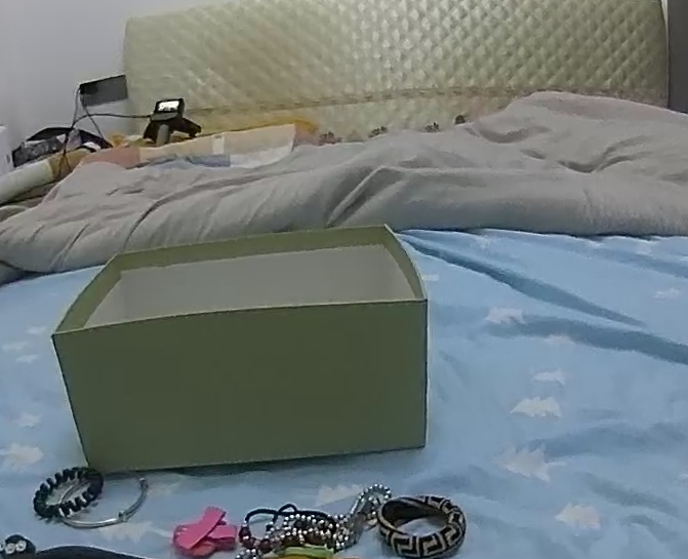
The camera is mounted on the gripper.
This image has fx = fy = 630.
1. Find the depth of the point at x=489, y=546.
approx. 0.311 meters
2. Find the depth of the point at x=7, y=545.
approx. 0.314 meters
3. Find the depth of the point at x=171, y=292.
approx. 0.536 meters
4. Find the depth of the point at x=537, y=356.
approx. 0.516 meters
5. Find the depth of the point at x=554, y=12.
approx. 1.792 meters
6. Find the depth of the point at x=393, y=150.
approx. 0.952 meters
